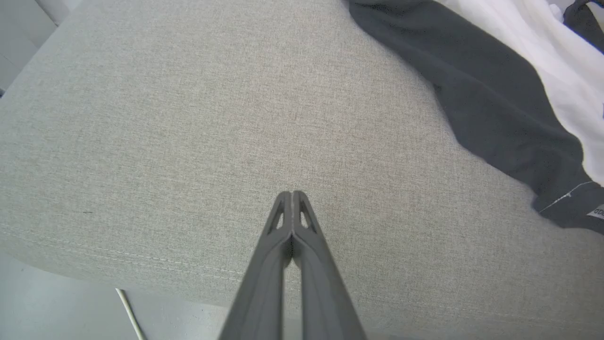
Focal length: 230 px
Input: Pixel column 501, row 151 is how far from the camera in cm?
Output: About 19.6 cm.
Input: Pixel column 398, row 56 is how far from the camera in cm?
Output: About 24.0 cm.
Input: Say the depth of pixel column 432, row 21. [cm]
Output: About 21.1 cm.
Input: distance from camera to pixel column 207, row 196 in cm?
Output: About 19.4 cm.
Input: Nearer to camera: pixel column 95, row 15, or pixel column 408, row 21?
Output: Pixel column 408, row 21.
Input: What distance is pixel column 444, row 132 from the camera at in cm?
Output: About 21.0 cm.
